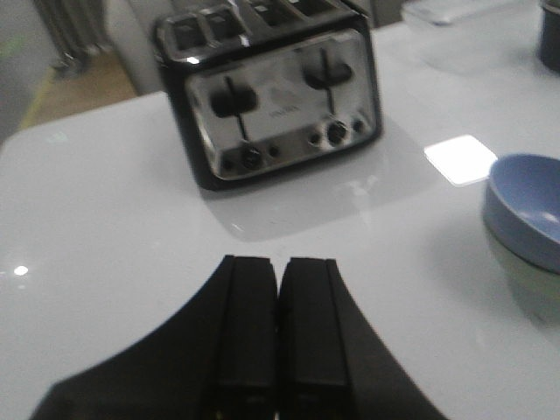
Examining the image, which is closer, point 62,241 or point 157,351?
point 157,351

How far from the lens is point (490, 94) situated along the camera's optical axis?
652 millimetres

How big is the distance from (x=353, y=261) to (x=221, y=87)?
0.779 ft

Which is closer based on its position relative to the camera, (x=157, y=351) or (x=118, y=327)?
(x=157, y=351)

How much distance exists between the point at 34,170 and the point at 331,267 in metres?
0.736

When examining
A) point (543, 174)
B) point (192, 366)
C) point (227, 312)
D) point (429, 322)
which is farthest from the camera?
point (543, 174)

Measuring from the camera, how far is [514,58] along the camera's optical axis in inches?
28.80

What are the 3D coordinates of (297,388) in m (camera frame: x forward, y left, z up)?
(0.073, -0.003, -0.033)

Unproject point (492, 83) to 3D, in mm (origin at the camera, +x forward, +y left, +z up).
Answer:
(677, -331, 167)

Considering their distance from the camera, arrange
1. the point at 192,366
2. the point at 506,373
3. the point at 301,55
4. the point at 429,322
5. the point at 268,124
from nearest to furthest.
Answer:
the point at 192,366, the point at 506,373, the point at 429,322, the point at 301,55, the point at 268,124

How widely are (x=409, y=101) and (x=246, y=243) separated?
369 mm

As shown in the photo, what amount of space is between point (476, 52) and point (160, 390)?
0.843 meters

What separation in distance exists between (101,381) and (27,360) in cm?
42.5

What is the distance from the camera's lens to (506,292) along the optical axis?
0.379 meters

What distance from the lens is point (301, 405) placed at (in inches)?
2.87

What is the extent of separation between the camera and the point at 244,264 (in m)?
0.112

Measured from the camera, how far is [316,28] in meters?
0.478

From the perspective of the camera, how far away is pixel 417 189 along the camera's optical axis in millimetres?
510

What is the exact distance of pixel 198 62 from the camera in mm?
466

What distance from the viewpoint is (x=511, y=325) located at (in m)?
0.353

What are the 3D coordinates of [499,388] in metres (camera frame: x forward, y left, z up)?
(0.316, -0.159, -0.144)

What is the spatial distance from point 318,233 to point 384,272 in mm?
91

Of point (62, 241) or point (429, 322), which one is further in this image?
point (62, 241)
